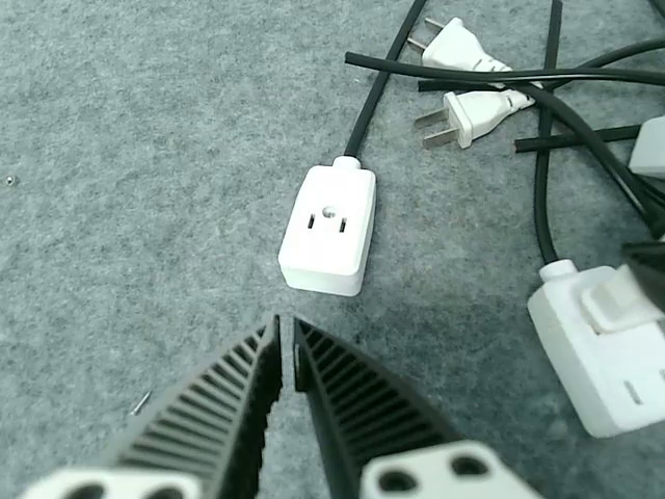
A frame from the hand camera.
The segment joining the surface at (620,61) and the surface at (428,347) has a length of 156 millimetres.
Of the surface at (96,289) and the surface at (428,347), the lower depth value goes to the surface at (428,347).
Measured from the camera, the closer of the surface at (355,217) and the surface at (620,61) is the surface at (355,217).
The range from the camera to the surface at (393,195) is 197 millimetres.
